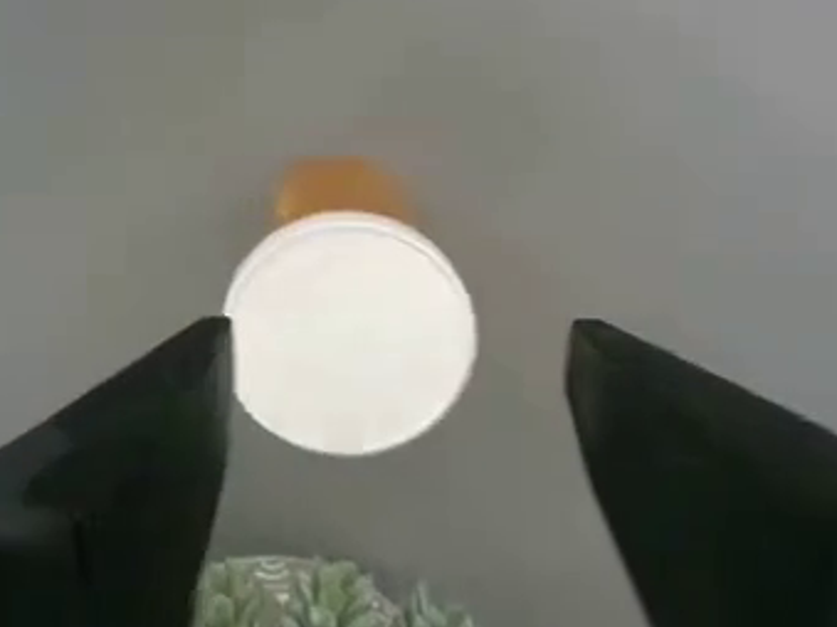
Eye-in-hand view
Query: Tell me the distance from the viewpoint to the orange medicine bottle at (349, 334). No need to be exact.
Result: 14 centimetres.
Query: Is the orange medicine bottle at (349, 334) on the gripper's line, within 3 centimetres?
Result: Yes.
